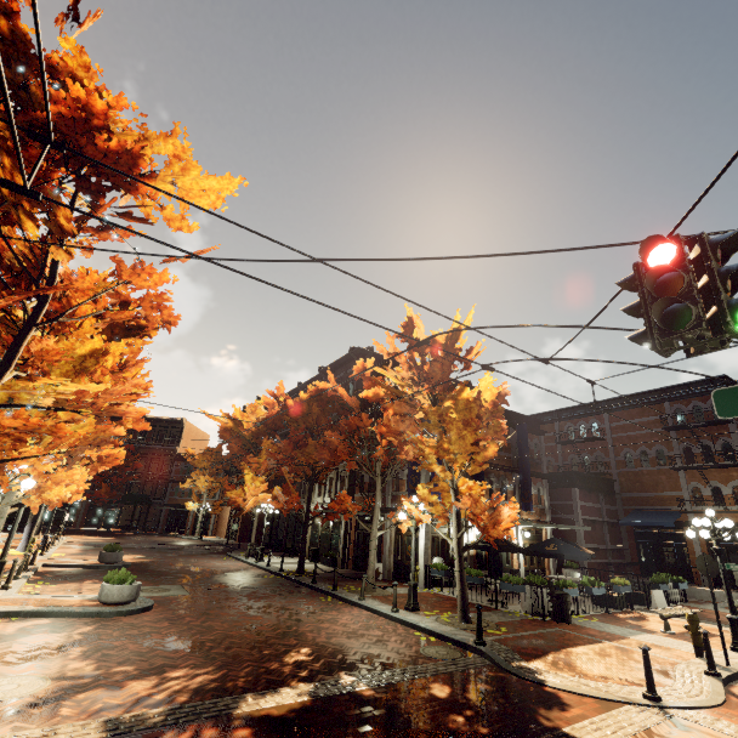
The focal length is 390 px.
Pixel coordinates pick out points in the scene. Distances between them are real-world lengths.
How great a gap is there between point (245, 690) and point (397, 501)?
48.7 ft

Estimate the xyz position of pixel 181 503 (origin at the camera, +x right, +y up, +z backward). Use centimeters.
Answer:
(-2359, -1696, -4913)

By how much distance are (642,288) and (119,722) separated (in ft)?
27.2

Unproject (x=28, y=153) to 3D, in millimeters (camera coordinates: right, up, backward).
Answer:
(-5907, 3732, -6926)

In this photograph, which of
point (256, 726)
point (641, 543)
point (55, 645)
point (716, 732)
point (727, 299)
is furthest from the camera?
point (641, 543)

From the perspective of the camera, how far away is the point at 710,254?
3046mm

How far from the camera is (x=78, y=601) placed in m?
11.4

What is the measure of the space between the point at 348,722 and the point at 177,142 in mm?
10679

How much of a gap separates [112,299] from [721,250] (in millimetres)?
9290

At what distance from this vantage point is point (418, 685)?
7.15 meters

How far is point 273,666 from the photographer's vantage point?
7.64 metres

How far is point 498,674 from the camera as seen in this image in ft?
26.1

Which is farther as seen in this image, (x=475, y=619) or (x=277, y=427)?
(x=277, y=427)

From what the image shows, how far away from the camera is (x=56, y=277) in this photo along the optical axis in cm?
739

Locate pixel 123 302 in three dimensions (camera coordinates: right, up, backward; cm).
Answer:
(-484, 129, -778)

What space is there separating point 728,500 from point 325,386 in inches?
945

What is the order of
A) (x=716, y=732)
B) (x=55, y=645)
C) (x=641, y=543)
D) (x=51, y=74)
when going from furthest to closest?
1. (x=641, y=543)
2. (x=55, y=645)
3. (x=51, y=74)
4. (x=716, y=732)

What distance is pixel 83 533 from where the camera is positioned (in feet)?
132

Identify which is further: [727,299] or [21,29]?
[21,29]

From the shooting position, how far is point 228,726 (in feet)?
17.6

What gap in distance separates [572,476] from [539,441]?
2.96 meters

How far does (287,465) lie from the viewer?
826 inches

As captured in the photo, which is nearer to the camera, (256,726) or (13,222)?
(256,726)
